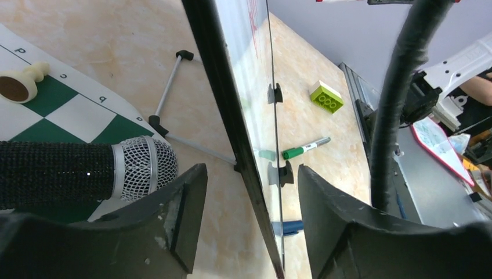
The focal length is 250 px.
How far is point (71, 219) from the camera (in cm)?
16.8
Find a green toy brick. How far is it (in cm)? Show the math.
Position in the image: (325, 97)
Endpoints: (311, 88), (341, 106)
Apparent size = sqrt((341 - 311)**2 + (106 - 88)**2) = 35 px
Physical size ~ 7.5 cm
Depth = focal length * physical size / apparent size = 250 * 7.5 / 35 = 53.6 cm
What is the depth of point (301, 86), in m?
0.527
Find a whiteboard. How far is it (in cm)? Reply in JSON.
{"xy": [431, 136], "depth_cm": 91.0}
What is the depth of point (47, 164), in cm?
14.3
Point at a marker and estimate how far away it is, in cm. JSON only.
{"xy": [292, 152], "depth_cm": 35.3}
